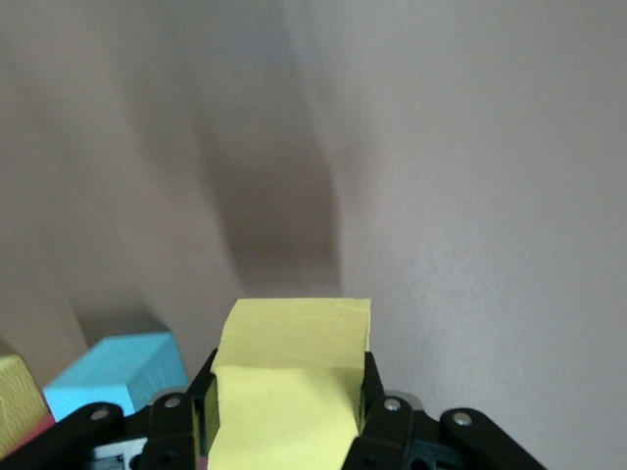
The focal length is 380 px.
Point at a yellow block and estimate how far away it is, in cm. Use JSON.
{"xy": [288, 364], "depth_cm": 13.6}
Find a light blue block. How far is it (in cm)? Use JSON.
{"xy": [124, 369], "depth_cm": 24.7}
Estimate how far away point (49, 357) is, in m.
0.31
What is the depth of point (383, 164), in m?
0.23
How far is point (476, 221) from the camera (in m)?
0.24
